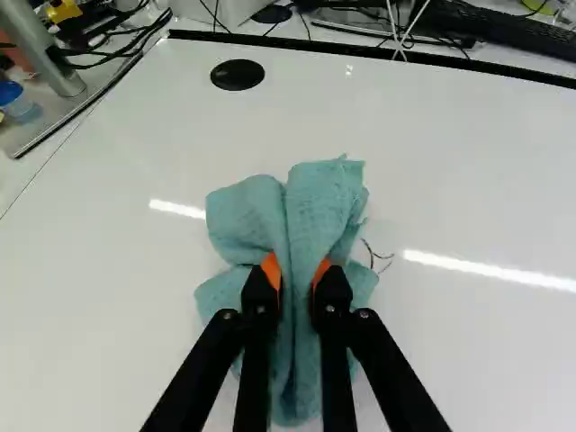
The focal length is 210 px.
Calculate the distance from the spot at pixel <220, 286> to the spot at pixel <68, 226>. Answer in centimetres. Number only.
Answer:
18.1
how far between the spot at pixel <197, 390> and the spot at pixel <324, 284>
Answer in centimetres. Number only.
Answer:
7.7
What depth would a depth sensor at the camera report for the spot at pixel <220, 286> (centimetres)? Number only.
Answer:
17.0
